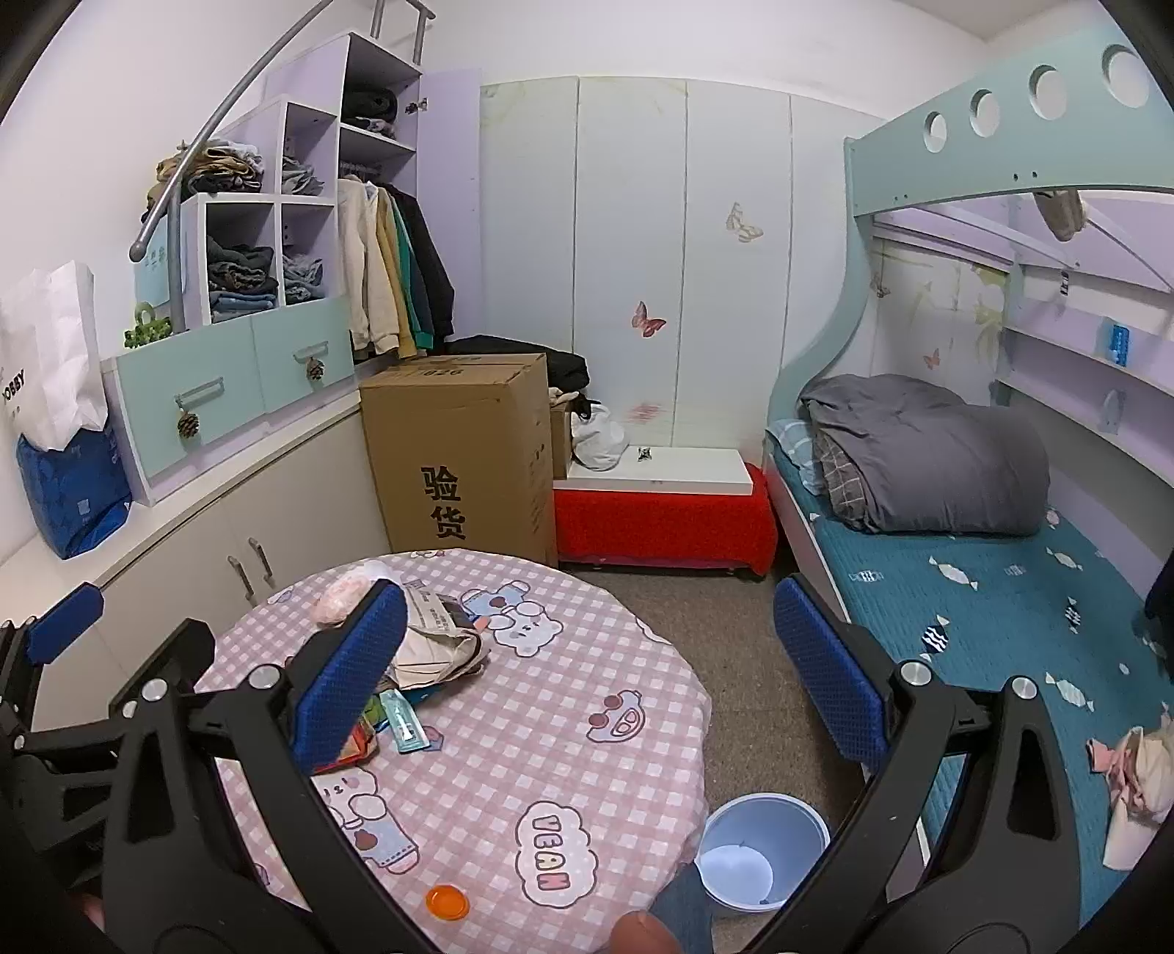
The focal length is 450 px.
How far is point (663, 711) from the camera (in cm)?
36.6
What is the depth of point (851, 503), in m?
1.07
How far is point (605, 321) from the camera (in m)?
1.62
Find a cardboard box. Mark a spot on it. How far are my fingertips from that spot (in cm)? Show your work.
Where the fingertips would meet: pixel (593, 577), depth: about 12.9 cm
Cardboard box: pixel (560, 415), depth: about 145.9 cm
Ahead = object depth - fingertip depth = 145.9 - 12.9 = 133.0 cm
Right of the fingertips: about -9.5 cm
Down from the fingertips: about -15.6 cm
Distance = sqrt(ahead^2 + right^2 + down^2) = sqrt(133.0^2 + (-9.5)^2 + (-15.6)^2) = 134.2 cm
